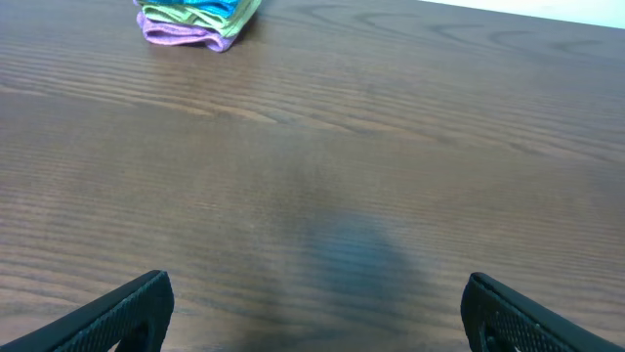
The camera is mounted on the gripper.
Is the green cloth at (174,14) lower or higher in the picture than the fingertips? higher
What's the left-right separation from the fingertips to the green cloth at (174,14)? left by 15.3 cm
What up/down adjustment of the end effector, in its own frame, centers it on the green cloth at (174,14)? up by 8.0 cm
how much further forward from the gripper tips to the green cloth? about 31.2 cm
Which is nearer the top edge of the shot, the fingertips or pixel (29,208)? pixel (29,208)
